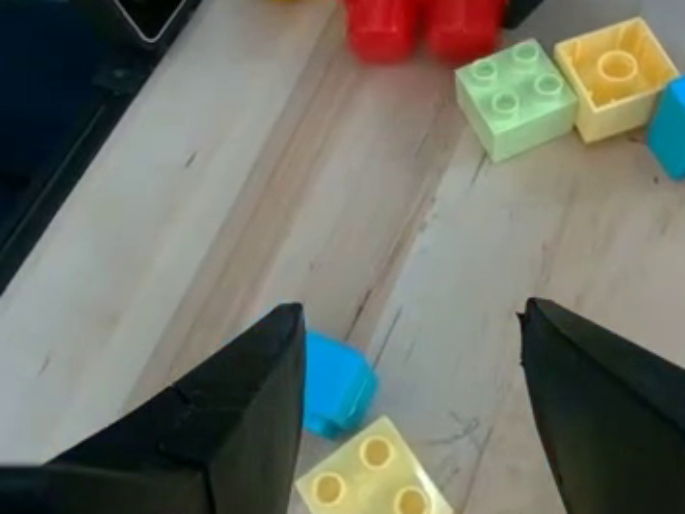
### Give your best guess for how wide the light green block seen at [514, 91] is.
about 0.034 meters

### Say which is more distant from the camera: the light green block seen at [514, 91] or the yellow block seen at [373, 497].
the light green block

